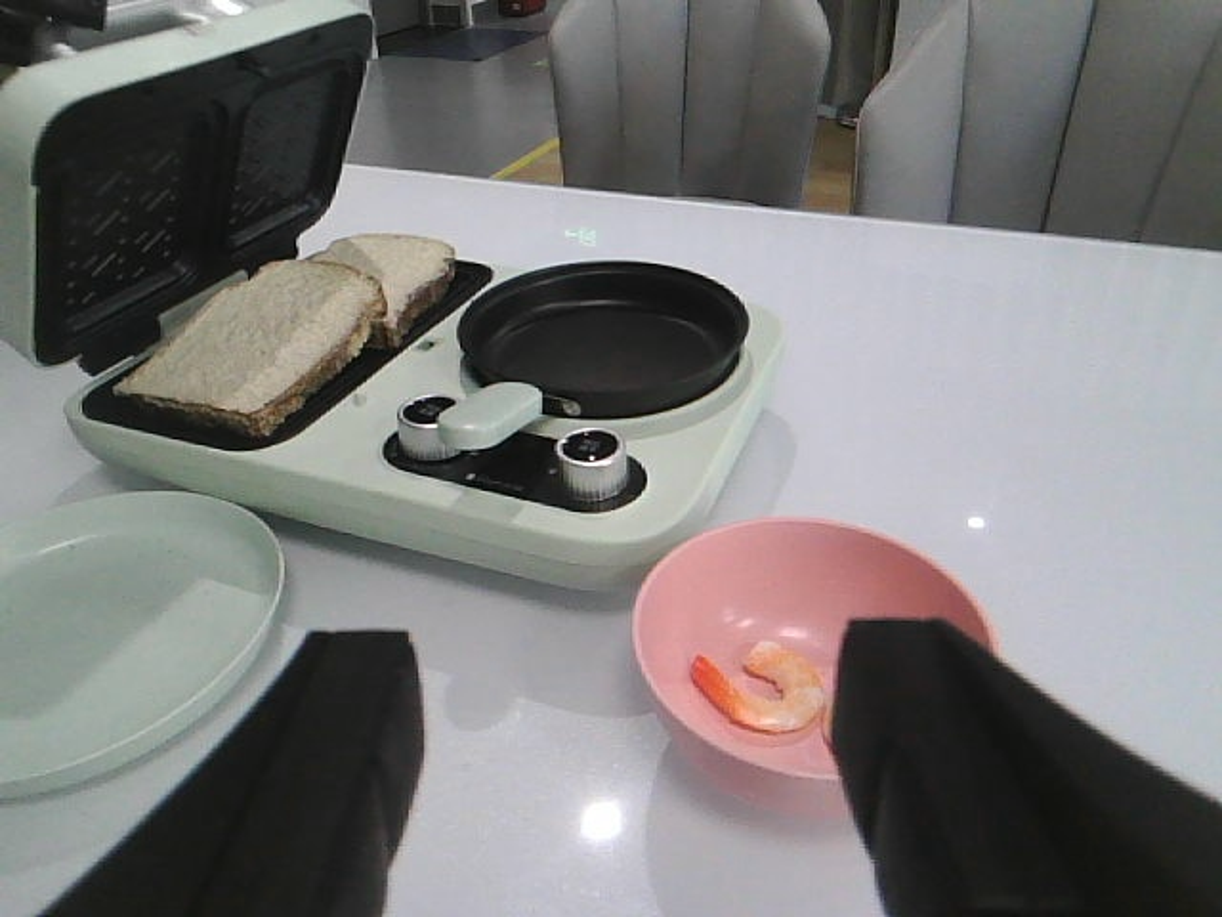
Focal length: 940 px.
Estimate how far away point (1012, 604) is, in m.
0.443
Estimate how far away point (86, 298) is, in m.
0.471
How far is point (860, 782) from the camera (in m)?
0.100
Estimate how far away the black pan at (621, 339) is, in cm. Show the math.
Physical span ≈ 15.7 cm
Edges: (459, 340), (741, 340)
Span in pixels = 741 − 459 = 282 px
Depth = focal length × physical span ÷ span in pixels = 940 × 15.7 ÷ 282 = 52.3 cm
